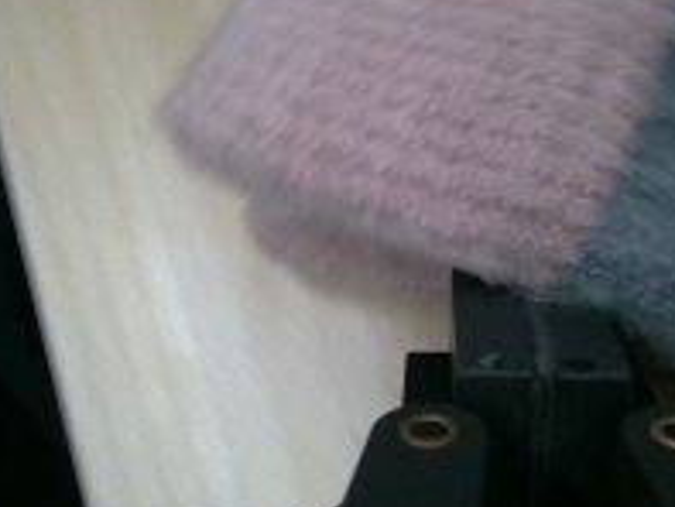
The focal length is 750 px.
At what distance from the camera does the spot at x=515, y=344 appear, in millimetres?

Depth: 80 mm.

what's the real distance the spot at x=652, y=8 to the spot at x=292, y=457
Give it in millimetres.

Best guess: 91 mm.

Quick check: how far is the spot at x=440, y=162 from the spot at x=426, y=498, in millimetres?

That's roughly 49 mm.

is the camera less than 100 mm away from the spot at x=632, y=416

yes

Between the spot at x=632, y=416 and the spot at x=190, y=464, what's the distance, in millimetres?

About 78 mm apart.

